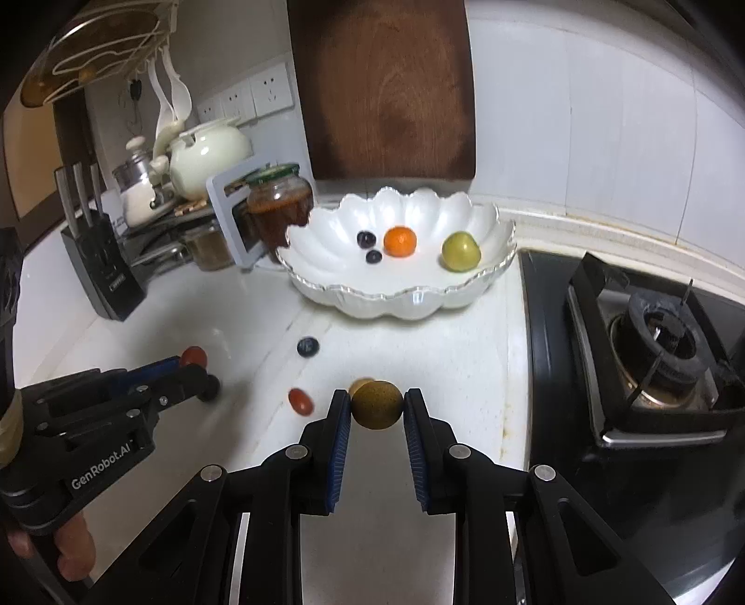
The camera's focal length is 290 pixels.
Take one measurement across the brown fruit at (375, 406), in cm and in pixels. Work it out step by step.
True size ≈ 2.2 cm
Endpoints: (375, 379), (375, 430)
Size in pixels = 430 − 379 = 51 px
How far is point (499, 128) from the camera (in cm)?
31.9
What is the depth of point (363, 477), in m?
0.18
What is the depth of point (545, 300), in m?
0.29
